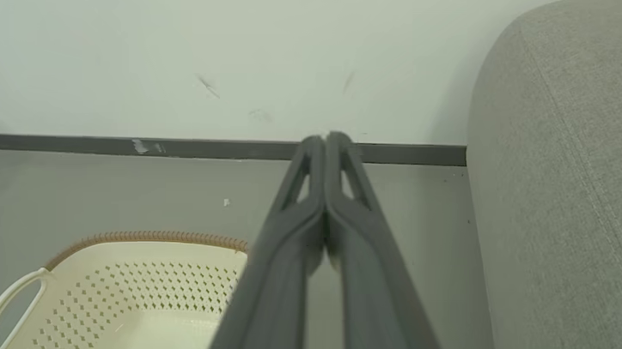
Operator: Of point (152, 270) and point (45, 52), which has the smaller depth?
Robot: point (152, 270)
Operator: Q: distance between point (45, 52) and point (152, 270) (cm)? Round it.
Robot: 48
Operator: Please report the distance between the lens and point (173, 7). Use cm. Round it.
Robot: 63
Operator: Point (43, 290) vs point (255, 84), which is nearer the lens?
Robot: point (43, 290)
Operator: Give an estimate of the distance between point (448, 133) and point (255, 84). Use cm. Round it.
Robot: 33
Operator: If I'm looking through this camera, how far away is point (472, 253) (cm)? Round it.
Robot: 62
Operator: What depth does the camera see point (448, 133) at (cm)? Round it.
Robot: 70
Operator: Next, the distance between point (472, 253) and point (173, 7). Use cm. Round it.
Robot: 57
